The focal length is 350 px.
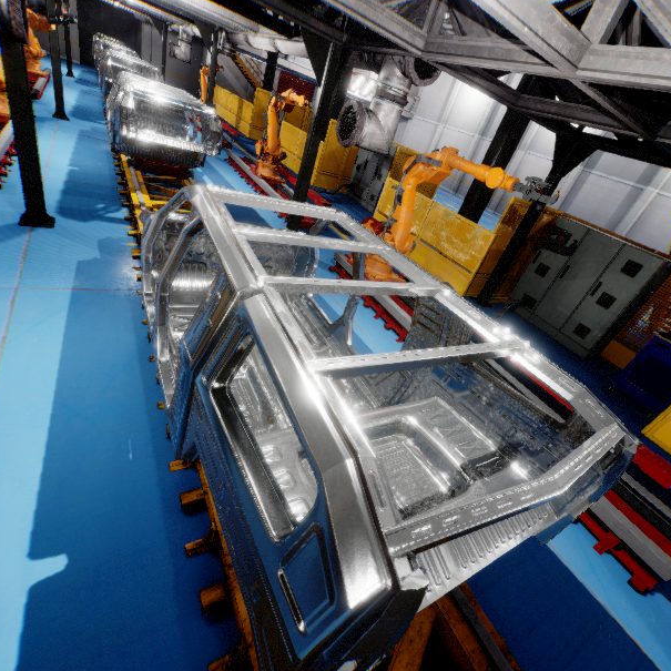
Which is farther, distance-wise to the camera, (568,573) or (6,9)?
(6,9)

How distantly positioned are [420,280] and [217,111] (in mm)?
25918

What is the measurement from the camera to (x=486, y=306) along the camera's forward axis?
7.93m

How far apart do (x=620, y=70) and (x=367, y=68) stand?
390cm

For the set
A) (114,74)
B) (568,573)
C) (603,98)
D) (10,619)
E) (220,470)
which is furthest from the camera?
(114,74)

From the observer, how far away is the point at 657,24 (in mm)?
2446

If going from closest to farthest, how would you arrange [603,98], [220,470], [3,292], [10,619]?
[220,470] < [10,619] < [603,98] < [3,292]

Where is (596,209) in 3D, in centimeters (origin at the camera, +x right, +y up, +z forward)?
(1454, 704, 1947)

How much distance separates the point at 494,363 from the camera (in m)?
4.93

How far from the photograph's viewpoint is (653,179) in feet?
56.4

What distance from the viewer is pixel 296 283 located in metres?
1.76

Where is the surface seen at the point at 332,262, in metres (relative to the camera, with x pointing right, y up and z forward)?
(-0.06, 1.52, 7.36)

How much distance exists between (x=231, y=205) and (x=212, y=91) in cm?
578

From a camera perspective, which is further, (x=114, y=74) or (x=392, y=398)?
(x=114, y=74)

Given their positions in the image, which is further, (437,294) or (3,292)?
(3,292)

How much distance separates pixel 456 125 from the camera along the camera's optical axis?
26883 mm

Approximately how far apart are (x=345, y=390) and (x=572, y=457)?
2.36 metres

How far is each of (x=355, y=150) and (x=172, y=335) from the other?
12.1 meters

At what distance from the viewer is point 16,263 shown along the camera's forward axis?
4.24 m

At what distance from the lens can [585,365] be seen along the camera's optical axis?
22.5 ft

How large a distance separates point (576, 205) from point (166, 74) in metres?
27.9

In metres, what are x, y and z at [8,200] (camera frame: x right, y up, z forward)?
(-4.91, 2.03, 5.43)

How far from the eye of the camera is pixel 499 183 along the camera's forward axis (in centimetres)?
422
